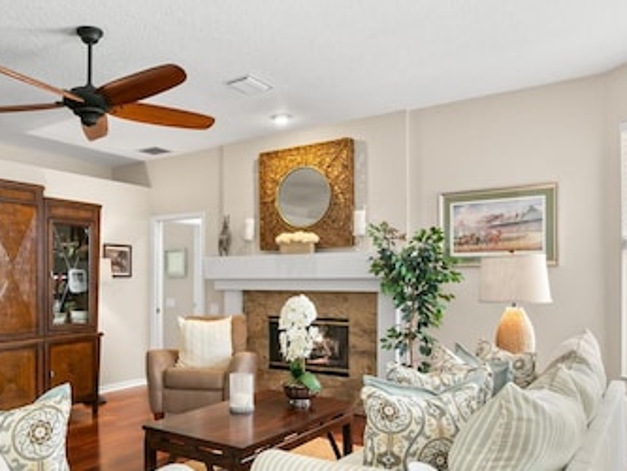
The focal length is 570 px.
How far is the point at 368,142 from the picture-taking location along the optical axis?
209 inches

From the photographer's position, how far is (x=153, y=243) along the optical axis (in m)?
6.49

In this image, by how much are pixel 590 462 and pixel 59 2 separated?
294 centimetres

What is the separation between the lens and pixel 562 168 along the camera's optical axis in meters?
4.55

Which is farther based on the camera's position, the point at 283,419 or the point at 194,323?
the point at 194,323

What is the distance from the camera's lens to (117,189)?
6.14 meters

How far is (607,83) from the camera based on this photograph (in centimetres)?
441

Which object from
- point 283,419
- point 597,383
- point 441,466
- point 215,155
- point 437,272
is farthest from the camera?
point 215,155

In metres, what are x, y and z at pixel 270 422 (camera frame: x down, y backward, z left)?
(0.98, -2.93, 0.23)

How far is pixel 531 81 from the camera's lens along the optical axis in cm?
454

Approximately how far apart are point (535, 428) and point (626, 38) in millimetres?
3080

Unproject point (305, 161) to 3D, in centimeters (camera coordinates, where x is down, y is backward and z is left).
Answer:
(-69, -551, 10)

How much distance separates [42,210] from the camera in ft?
15.3

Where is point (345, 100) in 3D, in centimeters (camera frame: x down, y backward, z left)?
(-106, -474, -22)

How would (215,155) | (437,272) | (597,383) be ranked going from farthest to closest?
(215,155) > (437,272) > (597,383)

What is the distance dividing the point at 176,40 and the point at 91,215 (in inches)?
96.2

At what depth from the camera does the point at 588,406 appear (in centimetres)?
216

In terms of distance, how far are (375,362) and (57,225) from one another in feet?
10.2

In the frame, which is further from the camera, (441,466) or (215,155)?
(215,155)

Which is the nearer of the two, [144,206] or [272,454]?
[272,454]

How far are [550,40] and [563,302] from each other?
6.04 feet

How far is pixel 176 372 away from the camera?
14.3 feet

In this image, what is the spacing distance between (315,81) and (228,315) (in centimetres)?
246
